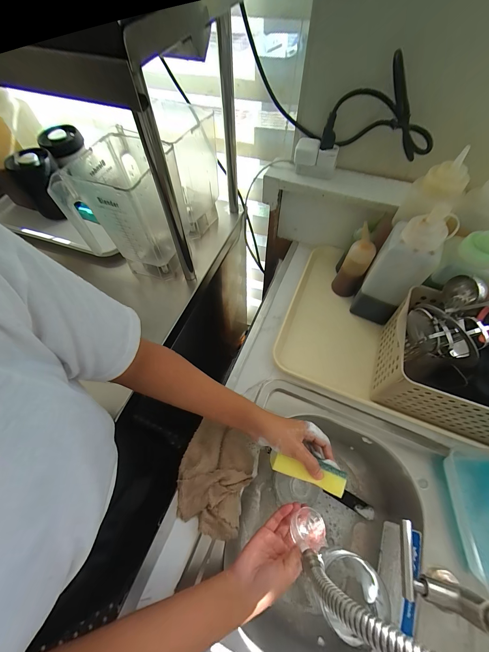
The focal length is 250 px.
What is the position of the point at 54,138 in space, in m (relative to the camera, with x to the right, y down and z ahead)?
(-0.437, -0.431, 0.585)

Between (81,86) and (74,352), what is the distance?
0.258m

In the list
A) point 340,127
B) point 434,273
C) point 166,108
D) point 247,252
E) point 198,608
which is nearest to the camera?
point 198,608

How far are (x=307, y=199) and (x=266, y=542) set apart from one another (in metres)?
0.602

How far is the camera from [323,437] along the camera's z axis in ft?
1.227

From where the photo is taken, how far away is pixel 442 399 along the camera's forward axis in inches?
13.78

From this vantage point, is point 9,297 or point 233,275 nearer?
point 9,297

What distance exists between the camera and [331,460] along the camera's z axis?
37.1cm

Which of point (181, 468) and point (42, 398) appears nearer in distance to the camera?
point (42, 398)

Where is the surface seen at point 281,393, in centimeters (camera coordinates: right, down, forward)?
(6.9, 12.6, 47.2)

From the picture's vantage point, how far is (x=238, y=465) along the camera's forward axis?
1.307 feet

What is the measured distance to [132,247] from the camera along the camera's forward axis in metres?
0.488

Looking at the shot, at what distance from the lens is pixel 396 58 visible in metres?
0.361

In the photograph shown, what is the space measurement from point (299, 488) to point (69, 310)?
46.6 cm

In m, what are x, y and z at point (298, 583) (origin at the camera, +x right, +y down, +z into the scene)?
(0.093, 0.446, 0.441)

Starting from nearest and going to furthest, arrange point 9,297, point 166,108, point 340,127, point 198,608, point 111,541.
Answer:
1. point 9,297
2. point 198,608
3. point 111,541
4. point 340,127
5. point 166,108

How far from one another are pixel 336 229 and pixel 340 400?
369mm

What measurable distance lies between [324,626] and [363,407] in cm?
34.3

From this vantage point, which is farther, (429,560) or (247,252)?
(247,252)

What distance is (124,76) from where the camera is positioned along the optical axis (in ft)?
0.769

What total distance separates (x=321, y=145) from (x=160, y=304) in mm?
468

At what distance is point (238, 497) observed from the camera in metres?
0.386

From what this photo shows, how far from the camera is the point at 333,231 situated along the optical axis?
58.0 cm
